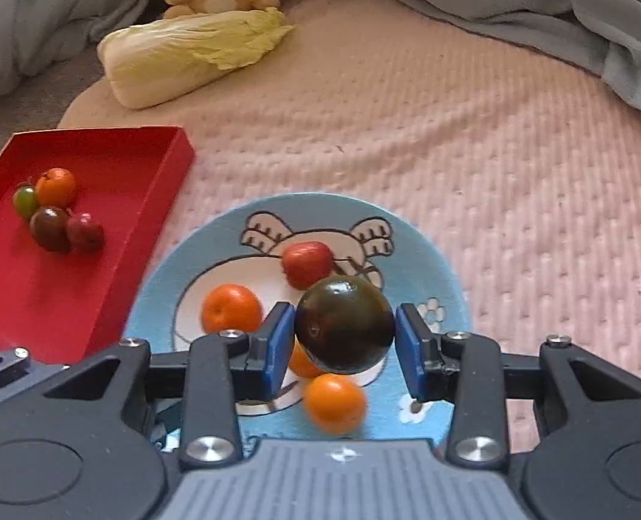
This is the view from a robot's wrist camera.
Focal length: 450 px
Distance, the napa cabbage near <195, 59> to the pink quilted cover near <559, 222>, in inches?
=> 13.4 inches.
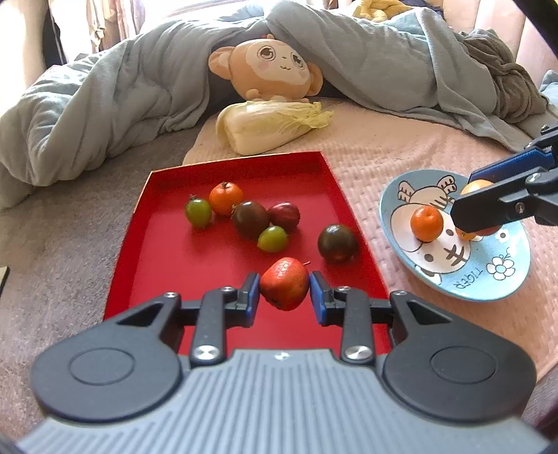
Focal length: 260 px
Distance, the reddish-purple fruit near <284, 217> to the napa cabbage near <265, 126>, in inches?
=> 7.0 inches.
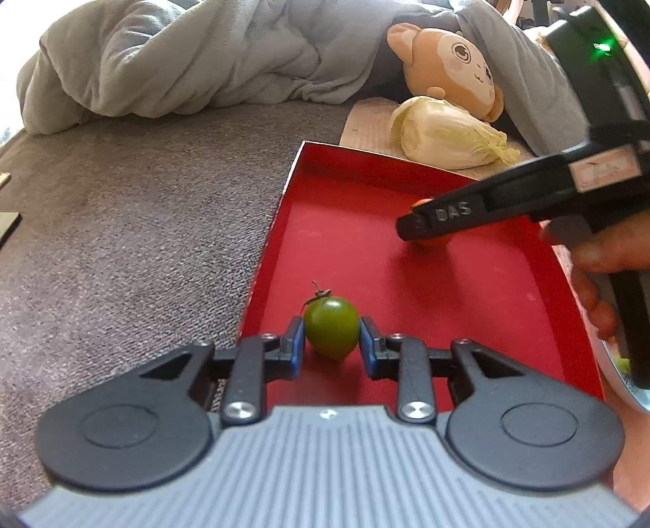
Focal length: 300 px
Distance, the red tray near <358, 260> to the green tomato near <331, 332>, in inches?
=> 3.5 inches.
